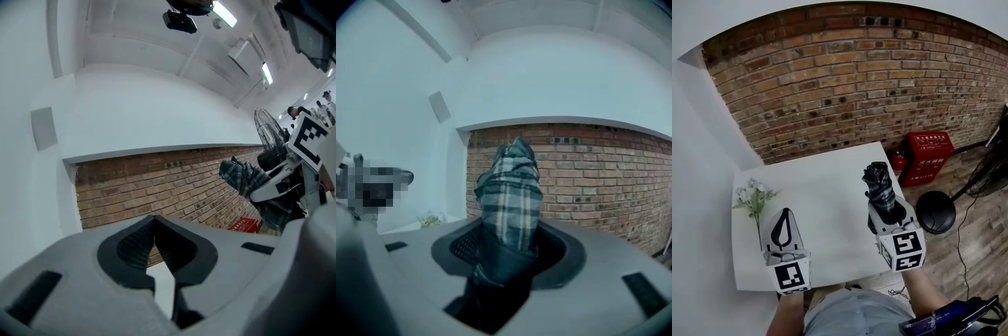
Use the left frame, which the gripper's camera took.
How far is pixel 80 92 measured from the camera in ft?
1.890

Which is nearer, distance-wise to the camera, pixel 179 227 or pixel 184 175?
pixel 179 227

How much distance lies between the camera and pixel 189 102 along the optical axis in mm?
1256

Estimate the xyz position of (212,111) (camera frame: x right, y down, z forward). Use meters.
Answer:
(0.749, -0.913, 1.468)

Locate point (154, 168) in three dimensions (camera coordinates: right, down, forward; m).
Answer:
(-0.115, 0.003, 0.804)

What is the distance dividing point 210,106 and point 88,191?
207.3 centimetres

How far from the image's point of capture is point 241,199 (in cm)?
118.9

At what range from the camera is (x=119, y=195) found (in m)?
0.609

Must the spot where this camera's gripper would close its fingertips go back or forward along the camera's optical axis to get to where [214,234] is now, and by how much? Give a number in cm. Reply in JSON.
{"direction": "back", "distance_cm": 4.1}

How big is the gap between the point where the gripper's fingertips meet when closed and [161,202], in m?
0.646

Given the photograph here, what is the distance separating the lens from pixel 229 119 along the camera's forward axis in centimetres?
173.6

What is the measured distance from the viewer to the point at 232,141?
4.405 ft

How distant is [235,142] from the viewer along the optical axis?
1404mm

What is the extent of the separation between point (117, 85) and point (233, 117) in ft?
8.014

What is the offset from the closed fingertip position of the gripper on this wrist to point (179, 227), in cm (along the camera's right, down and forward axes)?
(2.0, 0.0, -2.9)

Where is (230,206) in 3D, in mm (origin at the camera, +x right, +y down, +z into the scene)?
(724, 437, 1036)

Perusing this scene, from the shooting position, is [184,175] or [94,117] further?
[184,175]

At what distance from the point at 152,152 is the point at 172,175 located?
272 mm

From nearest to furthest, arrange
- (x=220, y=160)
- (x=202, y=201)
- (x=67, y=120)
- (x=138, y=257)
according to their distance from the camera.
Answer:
(x=138, y=257)
(x=67, y=120)
(x=202, y=201)
(x=220, y=160)

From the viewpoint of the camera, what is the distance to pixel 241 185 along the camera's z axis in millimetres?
204

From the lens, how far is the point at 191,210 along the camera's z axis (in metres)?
0.803

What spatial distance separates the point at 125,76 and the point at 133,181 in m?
1.336

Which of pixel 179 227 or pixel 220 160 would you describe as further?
pixel 220 160

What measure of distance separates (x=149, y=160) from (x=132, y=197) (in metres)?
0.336

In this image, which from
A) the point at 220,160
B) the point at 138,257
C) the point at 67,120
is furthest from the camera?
the point at 220,160

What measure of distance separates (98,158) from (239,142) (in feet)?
6.453

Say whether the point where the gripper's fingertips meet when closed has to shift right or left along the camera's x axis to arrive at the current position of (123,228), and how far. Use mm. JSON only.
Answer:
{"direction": "left", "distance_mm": 29}
